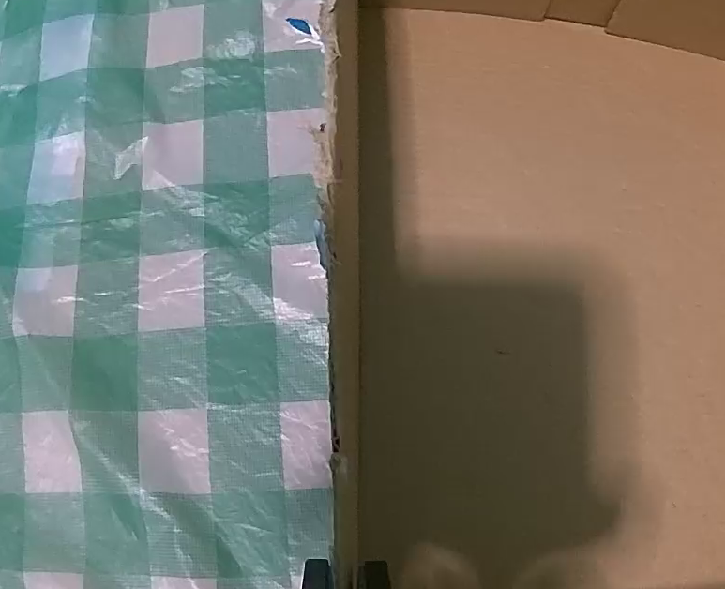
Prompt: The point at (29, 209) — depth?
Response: 9.3 inches

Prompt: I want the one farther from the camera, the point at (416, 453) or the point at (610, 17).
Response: the point at (610, 17)

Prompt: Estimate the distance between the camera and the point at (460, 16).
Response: 10.0 inches

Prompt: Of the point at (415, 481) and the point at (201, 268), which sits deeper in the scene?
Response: the point at (201, 268)

